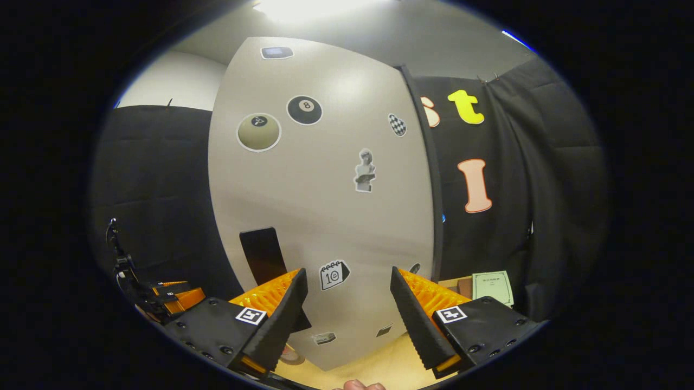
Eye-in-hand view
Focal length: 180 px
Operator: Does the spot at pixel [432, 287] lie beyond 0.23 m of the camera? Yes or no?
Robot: No
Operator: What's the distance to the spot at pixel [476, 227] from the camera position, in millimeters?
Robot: 307 mm
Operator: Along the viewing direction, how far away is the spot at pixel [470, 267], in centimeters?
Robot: 31.1 cm
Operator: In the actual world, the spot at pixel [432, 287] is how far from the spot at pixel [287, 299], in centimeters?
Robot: 9.7 cm
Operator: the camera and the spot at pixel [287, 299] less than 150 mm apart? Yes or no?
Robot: Yes
